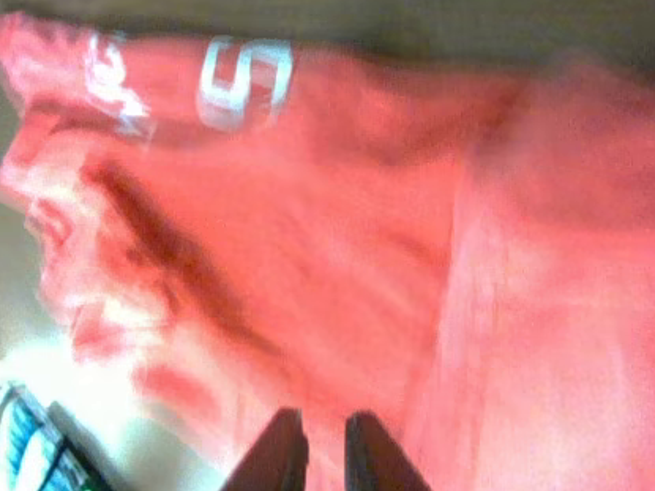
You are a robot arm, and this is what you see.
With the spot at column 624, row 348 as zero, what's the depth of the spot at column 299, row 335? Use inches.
Seen from the camera, the spot at column 299, row 335 lies further off than the spot at column 624, row 348 by about 4.1 in.

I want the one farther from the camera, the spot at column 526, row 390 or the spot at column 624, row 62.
Ranking the spot at column 526, row 390 and the spot at column 624, row 62 by depth, the farther comes out as the spot at column 526, row 390.

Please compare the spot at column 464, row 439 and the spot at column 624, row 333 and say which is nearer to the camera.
Between the spot at column 464, row 439 and the spot at column 624, row 333, the one that comes first in depth is the spot at column 624, row 333.

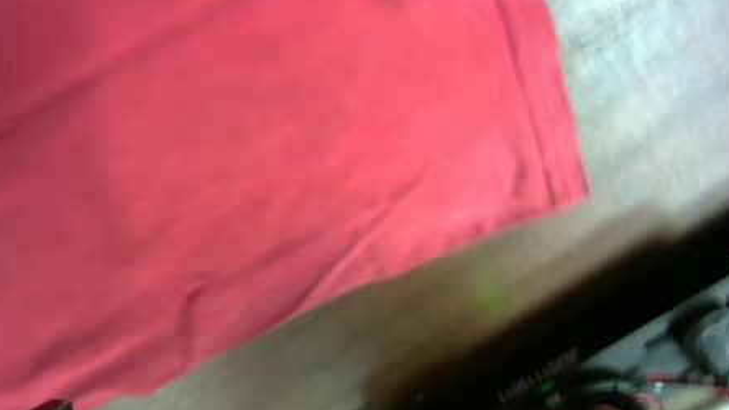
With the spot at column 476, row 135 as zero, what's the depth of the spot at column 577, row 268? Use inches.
Seen from the camera, the spot at column 577, row 268 lies further off than the spot at column 476, row 135 by about 2.1 in.

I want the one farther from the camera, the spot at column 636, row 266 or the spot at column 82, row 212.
Ranking the spot at column 636, row 266 and the spot at column 82, row 212 by depth, the farther comes out as the spot at column 636, row 266.

